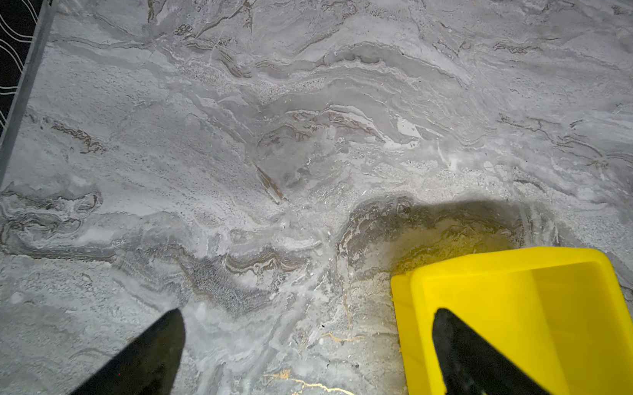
1. How far off is the surface at [455, 26] from whoever took this picture in cm? No need to be exact. Reply in plain English.
Depth: 37 centimetres.
2. Depth of the surface at [544, 78] minus depth of the surface at [301, 182] in cm? No need to be exact. Reply in plain English.
The surface at [544, 78] sits 6 centimetres further back.
3. camera to the surface at [17, 305] distance pls
In cm, please. No need to be exact. Reply in plain English.
I'd estimate 25 centimetres.
4. Is the surface at [68, 276] farther from the camera than the surface at [237, 62], or is it the other way around? Reply in plain English.
The surface at [237, 62].
5. How far off is the surface at [260, 98] from whoever took this picture in cm? No need to be exact. Reply in plain English.
The surface at [260, 98] sits about 32 centimetres away.
6. Measure the straight-line distance from the surface at [544, 78] to the surface at [301, 182]. In cm, please. No need to be exact. Reply in plain English.
Around 37 centimetres.
